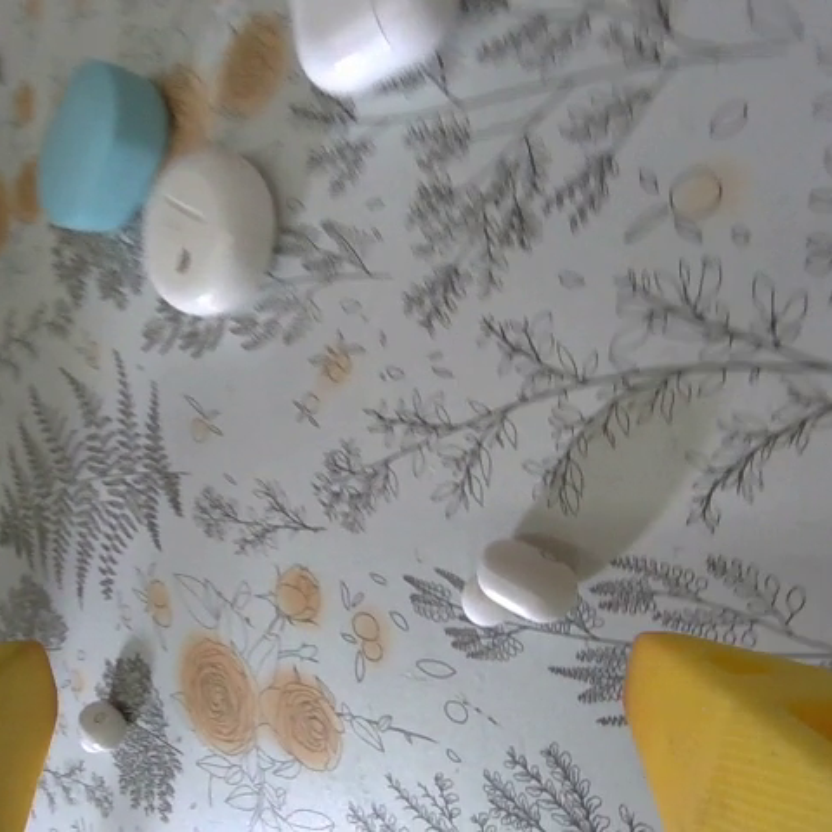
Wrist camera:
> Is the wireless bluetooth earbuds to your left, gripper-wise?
no
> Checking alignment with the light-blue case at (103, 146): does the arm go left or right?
left
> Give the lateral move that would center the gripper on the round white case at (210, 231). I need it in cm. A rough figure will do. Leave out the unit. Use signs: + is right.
-3
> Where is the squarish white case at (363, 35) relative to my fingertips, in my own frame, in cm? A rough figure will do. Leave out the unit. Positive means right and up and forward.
(+1, +9, +11)
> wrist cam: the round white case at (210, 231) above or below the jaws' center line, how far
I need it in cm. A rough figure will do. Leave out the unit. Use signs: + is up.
+4
